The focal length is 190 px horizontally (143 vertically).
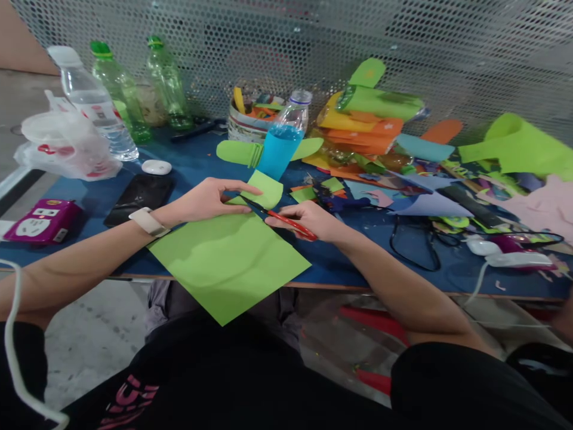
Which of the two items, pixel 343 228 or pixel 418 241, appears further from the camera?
pixel 418 241

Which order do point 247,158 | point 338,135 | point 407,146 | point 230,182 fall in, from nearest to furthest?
point 230,182
point 247,158
point 338,135
point 407,146

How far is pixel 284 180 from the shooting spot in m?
0.481

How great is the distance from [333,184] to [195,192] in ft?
1.157

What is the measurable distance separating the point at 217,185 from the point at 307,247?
225mm

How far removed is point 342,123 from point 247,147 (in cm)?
31.2

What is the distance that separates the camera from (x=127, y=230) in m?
0.210

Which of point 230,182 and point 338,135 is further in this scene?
point 338,135

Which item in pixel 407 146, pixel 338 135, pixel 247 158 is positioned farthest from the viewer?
pixel 407 146

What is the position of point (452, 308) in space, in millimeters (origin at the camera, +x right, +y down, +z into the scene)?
(232, 180, 335)

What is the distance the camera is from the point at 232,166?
1.424 ft

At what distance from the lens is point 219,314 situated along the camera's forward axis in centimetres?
27.6

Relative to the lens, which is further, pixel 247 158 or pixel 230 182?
pixel 247 158

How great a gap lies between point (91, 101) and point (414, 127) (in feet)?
2.474

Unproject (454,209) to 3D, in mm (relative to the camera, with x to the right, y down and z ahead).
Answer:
(357, -15, 516)

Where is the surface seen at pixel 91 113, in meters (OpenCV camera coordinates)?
(-0.318, -0.226, 0.241)

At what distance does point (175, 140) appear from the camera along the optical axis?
43.6 centimetres

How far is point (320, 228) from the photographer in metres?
0.305

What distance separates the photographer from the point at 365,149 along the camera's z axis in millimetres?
530

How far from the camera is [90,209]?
26.8 cm

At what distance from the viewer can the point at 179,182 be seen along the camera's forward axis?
14.67 inches

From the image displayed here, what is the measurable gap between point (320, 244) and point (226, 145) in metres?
0.310

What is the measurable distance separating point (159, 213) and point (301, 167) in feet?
1.302
